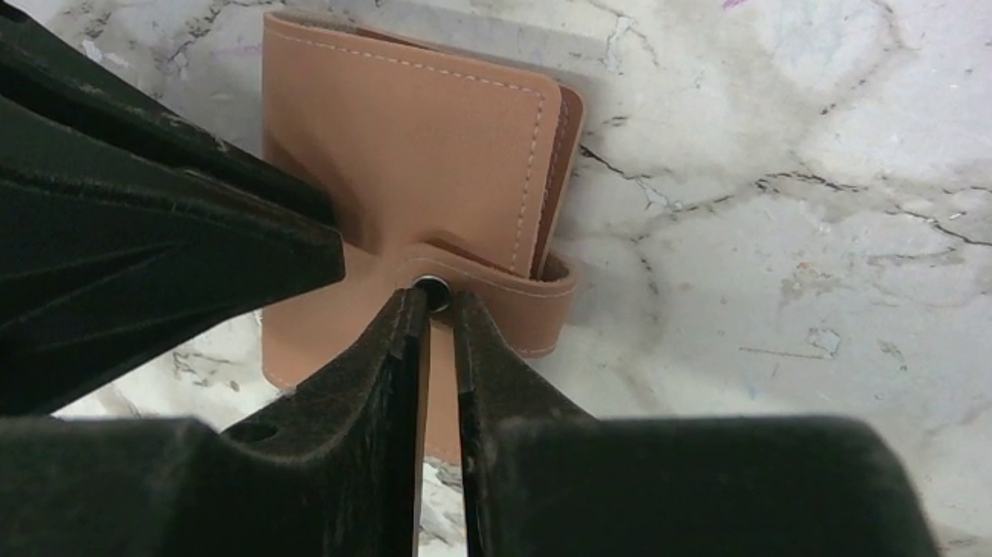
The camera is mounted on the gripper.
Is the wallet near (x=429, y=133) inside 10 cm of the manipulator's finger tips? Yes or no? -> yes
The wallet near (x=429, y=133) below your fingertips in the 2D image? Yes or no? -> no
